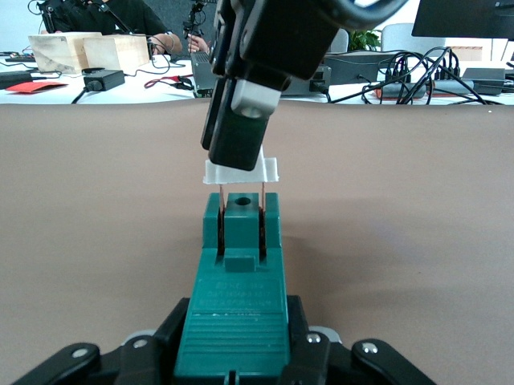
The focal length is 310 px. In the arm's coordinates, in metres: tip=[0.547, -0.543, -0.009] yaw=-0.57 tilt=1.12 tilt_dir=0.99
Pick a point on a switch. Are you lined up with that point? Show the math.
Switch: at (242, 264)
Going straight down, the gripper lands at: (240, 313)
Error right in the picture ≈ 0.002 m
Error up in the picture ≈ 0.004 m
Picture right, in the arm's axes = (cos(yaw), sin(yaw)) = (cos(-0.57), sin(-0.57)) = (0.842, -0.540)
Picture up, in the arm's axes = (-sin(yaw), cos(yaw)) = (0.540, 0.842)
Move = error right * picture right + error up * picture up = 0.002 * (0.842, -0.540) + 0.004 * (0.540, 0.842) = (0.004, 0.002) m
New position = tip + move = (0.547, -0.543) + (0.004, 0.002) = (0.551, -0.541) m
Distance to move = sqrt(0.004^2 + 0.002^2) = 0.004 m
Lined up (within 0.02 m)? 0.004 < 0.02, so yes
